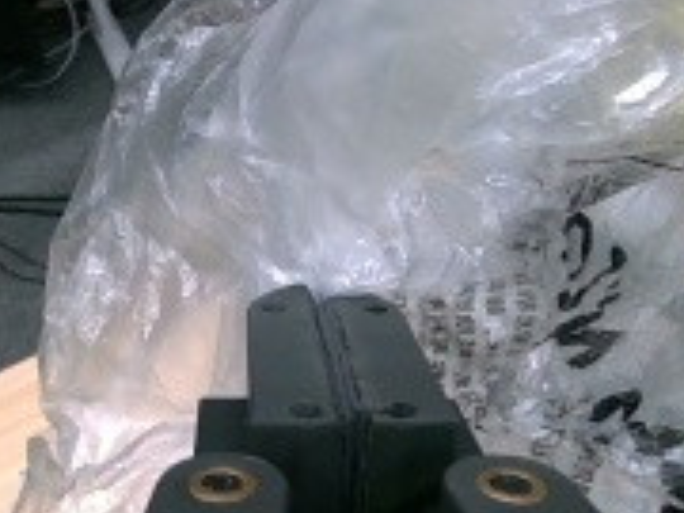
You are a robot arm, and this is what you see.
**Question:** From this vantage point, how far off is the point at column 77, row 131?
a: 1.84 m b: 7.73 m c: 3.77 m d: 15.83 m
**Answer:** a: 1.84 m

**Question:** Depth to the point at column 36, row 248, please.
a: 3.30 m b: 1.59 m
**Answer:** b: 1.59 m

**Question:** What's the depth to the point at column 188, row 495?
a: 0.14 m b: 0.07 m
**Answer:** b: 0.07 m

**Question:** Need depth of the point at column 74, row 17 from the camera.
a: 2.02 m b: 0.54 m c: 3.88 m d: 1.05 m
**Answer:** a: 2.02 m

